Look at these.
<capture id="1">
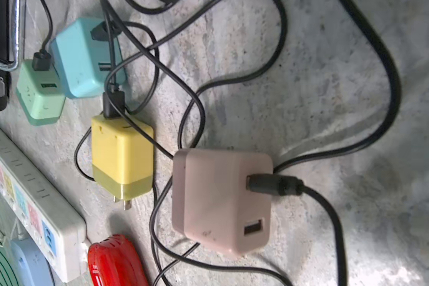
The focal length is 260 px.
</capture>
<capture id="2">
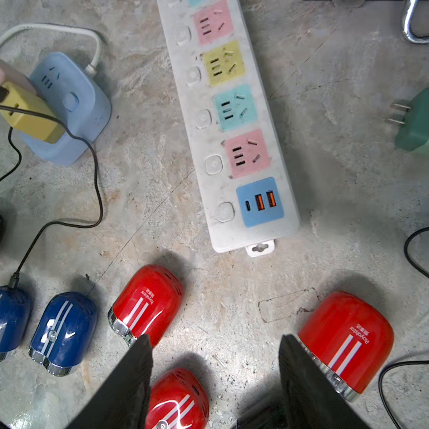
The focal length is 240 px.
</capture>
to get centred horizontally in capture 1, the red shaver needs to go right.
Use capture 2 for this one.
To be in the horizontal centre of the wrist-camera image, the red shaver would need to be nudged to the right.
